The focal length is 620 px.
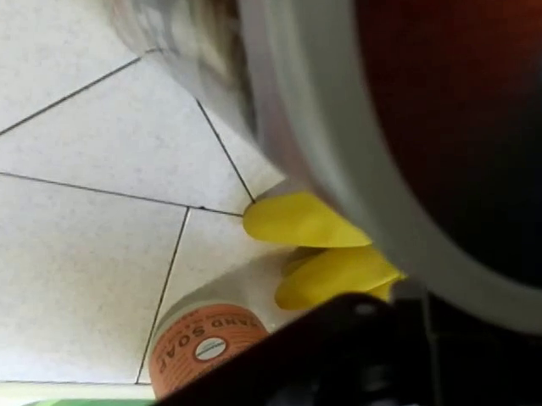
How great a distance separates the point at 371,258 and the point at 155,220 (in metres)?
0.115

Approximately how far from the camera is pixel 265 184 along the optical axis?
341 millimetres

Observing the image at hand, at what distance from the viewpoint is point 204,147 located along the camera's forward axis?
1.059ft

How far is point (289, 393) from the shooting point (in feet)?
0.322

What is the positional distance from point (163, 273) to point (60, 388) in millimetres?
81

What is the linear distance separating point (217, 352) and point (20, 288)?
100 mm

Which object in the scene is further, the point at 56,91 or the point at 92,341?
the point at 92,341

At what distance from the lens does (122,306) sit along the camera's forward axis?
33.7 centimetres

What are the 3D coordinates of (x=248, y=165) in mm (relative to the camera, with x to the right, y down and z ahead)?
(-11, -20, 335)

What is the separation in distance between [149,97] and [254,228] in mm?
86

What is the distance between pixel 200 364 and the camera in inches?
11.65

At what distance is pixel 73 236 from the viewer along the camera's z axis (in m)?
0.314

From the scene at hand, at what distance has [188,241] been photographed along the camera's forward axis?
1.107 feet

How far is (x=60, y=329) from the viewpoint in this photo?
32.9 cm

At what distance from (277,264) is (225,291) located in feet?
0.109

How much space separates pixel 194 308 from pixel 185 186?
0.215 feet

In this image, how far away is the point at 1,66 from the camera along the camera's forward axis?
0.276 m

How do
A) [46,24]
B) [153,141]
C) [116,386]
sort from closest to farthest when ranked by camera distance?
[46,24]
[153,141]
[116,386]

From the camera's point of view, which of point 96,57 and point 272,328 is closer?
point 96,57

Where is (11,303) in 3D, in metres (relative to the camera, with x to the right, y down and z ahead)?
(-0.124, 0.049, 0.315)

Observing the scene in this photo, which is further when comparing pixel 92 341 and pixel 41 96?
pixel 92 341

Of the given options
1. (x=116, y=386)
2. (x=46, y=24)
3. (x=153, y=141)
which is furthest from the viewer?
(x=116, y=386)

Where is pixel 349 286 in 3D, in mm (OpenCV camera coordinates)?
(42, 45, 333)
